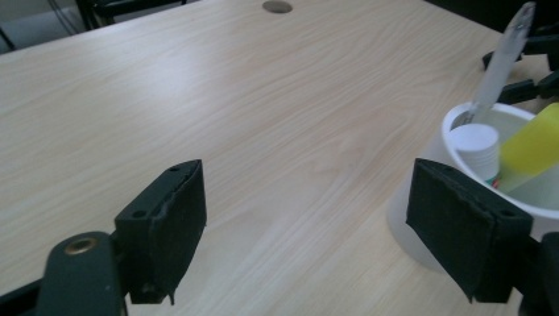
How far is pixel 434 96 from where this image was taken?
348 millimetres

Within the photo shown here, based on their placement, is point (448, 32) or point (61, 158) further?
point (448, 32)

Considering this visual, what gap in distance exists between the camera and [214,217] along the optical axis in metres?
0.228

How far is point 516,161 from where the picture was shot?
16.4 centimetres

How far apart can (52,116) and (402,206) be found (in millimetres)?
333

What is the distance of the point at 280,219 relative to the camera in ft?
0.762

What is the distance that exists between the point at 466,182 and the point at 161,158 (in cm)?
24.0

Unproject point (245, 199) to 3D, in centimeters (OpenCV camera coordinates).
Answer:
(-2.8, 3.5, 24.0)

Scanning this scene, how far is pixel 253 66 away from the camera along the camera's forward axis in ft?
1.171

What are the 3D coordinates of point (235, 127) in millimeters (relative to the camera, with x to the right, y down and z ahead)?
(-45, -32, 291)

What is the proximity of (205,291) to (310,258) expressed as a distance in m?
0.078

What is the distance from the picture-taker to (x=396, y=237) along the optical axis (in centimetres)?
22.7

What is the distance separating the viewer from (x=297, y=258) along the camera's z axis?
21.4 centimetres

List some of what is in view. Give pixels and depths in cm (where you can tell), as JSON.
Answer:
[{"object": "pen", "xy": [501, 62], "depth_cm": 16.3}, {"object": "yellow marker", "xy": [531, 149], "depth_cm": 15.3}, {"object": "cup", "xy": [426, 241]}]

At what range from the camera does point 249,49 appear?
0.380 meters

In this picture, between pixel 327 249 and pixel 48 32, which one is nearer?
pixel 327 249

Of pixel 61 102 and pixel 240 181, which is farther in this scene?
pixel 61 102

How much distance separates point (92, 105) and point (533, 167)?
0.365 meters
